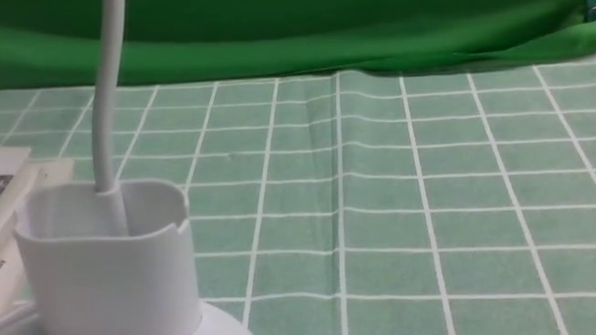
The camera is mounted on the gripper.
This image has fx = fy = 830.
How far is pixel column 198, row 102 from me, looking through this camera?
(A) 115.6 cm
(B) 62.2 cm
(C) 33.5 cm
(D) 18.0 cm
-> (B) 62.2 cm
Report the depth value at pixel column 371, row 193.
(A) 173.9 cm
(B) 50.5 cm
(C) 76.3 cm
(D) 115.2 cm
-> (B) 50.5 cm
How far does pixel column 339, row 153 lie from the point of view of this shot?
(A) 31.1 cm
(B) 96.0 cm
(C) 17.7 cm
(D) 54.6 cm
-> (D) 54.6 cm
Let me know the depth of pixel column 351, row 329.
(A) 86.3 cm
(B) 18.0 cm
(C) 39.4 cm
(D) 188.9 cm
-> (C) 39.4 cm
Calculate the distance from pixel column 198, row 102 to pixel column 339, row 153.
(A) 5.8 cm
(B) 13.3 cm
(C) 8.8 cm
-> (B) 13.3 cm
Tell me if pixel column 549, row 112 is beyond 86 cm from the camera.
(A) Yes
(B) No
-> (B) No
